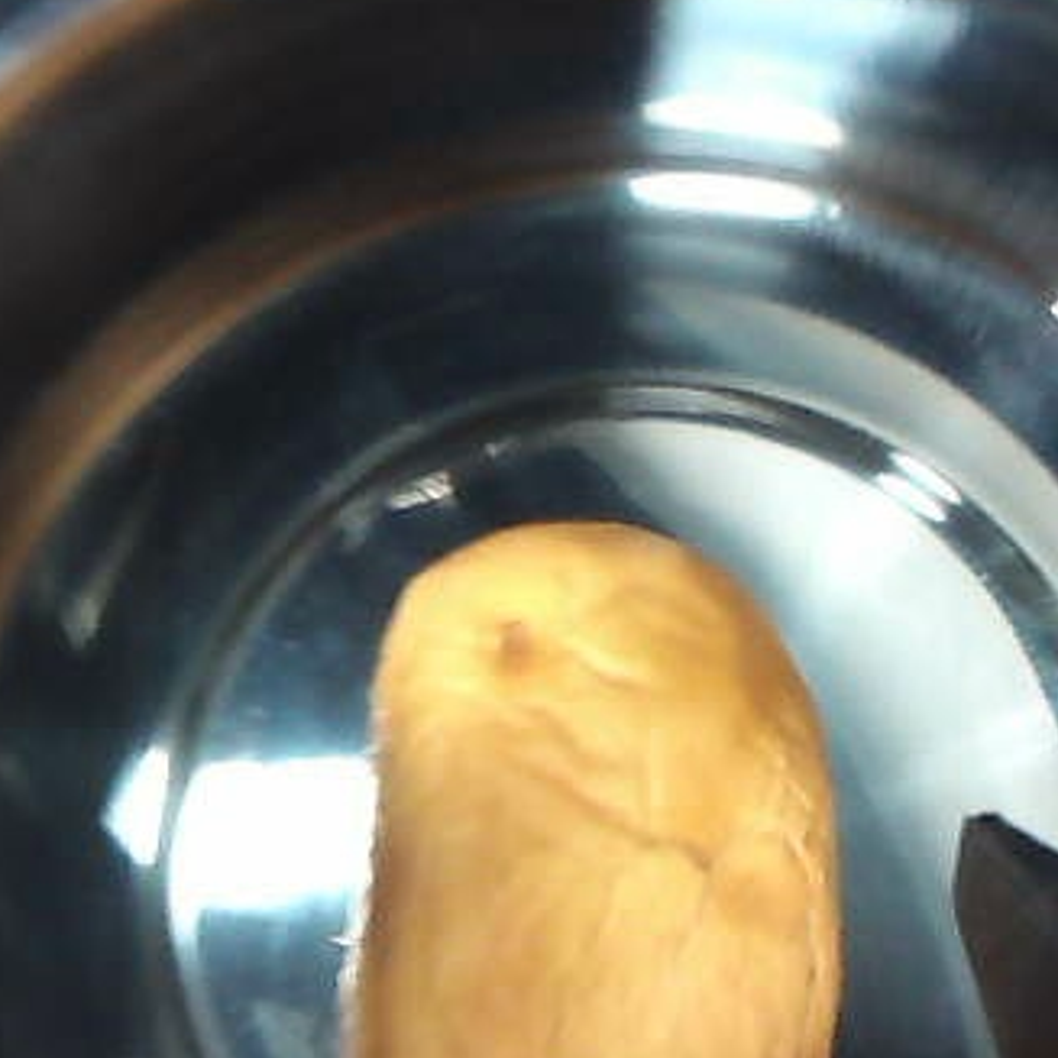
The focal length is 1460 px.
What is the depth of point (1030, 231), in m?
0.17
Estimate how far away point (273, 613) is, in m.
0.21
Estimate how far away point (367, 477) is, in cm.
20.6
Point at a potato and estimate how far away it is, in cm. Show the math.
Position in the image: (593, 926)
Edges: (360, 909), (839, 909)
Size in pixels = 839 - 360 = 479 px
True size ≈ 4.7 cm
Distance from the camera = focal length * true size / size in pixels = 1460 * 4.7 / 479 = 14.3 cm
